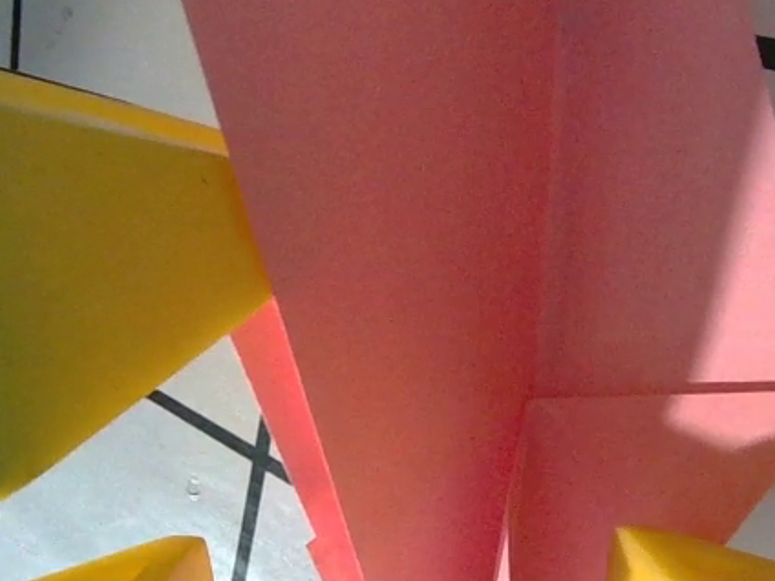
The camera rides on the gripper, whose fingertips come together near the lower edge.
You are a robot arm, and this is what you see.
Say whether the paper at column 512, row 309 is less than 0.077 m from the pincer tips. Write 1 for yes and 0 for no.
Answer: 1
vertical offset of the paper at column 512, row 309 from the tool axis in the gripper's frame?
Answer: 0.023 m up
